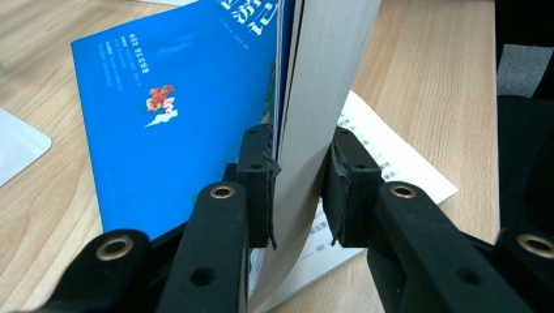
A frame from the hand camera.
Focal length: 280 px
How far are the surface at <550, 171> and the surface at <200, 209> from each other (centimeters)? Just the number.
31.2
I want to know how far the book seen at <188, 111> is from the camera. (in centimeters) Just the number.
17.3
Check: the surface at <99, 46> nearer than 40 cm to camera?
yes
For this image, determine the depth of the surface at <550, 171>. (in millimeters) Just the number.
246
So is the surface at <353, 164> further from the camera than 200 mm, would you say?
no
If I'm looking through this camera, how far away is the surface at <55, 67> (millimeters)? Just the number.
253
